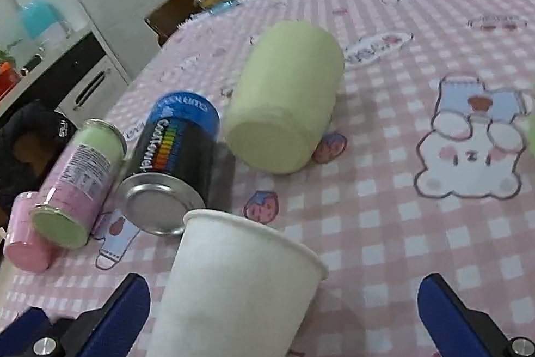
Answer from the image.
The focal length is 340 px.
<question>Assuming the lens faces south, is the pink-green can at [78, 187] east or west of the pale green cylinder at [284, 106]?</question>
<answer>east</answer>
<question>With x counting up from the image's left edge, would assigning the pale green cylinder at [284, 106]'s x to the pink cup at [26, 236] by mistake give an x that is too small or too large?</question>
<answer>too large</answer>
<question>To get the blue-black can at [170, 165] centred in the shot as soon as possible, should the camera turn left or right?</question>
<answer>left</answer>
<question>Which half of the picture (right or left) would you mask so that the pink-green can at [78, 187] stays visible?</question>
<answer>right</answer>
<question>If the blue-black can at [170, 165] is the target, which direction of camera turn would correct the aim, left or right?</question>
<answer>left</answer>
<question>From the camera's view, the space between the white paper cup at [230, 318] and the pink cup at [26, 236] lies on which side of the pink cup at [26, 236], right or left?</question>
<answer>right</answer>
